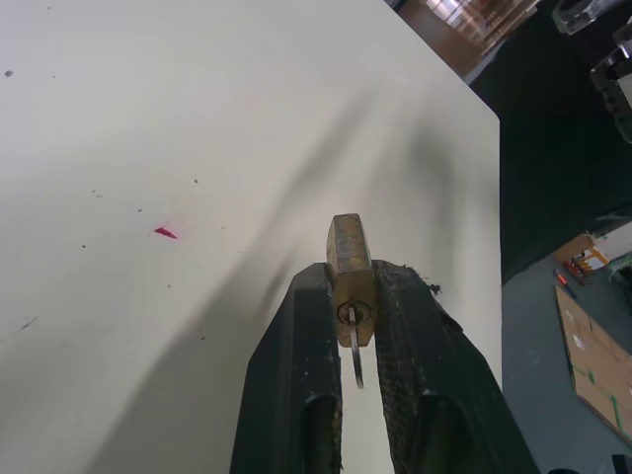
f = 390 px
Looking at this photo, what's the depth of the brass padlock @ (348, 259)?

Approximately 8.7 centimeters.

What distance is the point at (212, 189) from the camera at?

Approximately 15.3 centimeters.

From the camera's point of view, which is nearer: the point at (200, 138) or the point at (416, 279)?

The point at (416, 279).

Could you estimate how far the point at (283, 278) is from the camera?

Approximately 15.1 centimeters.

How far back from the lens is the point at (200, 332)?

Approximately 11.9 centimeters.

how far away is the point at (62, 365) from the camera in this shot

Approximately 9.3 centimeters.

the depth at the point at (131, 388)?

Approximately 10.0 centimeters.

